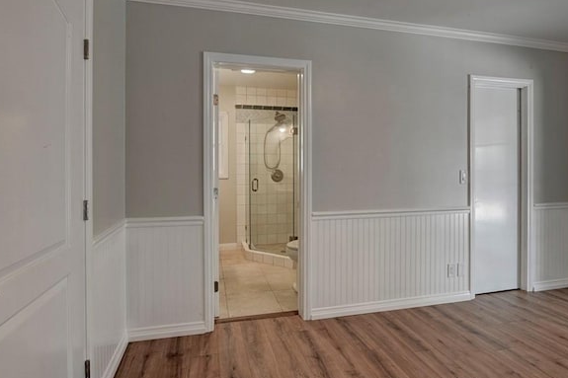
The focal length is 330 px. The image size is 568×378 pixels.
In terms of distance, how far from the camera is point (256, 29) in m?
2.59

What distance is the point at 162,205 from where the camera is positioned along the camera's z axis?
246 centimetres

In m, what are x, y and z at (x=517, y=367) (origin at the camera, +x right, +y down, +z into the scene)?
(1.44, 1.10, 2.06)

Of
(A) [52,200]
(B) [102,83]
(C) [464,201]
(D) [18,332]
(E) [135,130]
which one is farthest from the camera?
(C) [464,201]

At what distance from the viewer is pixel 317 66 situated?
270 centimetres

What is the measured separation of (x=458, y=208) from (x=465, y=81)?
46.4 inches

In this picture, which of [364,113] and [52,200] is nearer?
[52,200]

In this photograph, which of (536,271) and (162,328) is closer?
(162,328)

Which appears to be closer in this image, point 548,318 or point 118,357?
point 118,357

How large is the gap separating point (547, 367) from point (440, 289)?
3.45 feet

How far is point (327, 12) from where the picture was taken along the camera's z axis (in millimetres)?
2639

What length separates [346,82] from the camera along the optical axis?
277cm

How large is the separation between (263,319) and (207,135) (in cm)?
154

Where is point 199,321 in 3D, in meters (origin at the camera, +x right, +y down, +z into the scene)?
(-0.64, 1.00, 2.55)

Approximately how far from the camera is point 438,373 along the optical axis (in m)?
2.00

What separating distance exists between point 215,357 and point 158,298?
62cm

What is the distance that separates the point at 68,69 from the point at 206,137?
1166mm

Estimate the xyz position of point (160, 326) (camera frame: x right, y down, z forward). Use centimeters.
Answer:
(-91, 101, 248)

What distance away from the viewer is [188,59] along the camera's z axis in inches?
97.6

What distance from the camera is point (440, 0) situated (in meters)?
2.46

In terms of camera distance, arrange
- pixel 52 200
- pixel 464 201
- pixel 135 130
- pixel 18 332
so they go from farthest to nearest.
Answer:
pixel 464 201 → pixel 135 130 → pixel 52 200 → pixel 18 332

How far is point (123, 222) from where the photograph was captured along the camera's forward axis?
2349mm

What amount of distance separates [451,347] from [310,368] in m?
1.01
